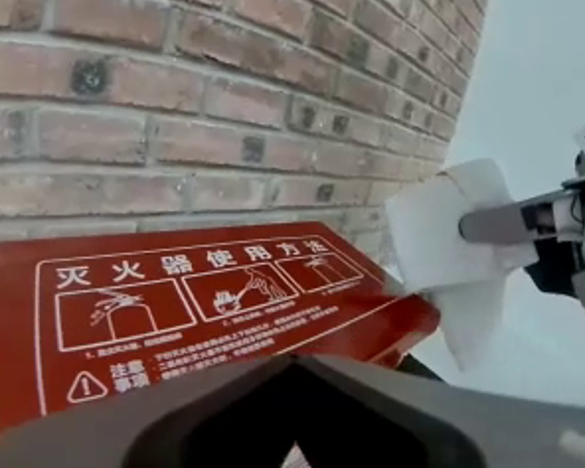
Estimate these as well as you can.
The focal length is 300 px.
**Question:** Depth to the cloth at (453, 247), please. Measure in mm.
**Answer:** 260

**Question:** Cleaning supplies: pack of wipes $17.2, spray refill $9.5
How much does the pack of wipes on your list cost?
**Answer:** $17.2

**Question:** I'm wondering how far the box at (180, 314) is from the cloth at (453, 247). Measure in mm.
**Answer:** 238

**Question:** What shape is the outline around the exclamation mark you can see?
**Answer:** a triangle

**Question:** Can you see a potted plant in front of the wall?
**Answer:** No, there is no potted plant in view.

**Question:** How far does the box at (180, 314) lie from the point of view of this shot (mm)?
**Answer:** 188

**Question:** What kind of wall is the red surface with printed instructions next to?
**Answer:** a brick wall

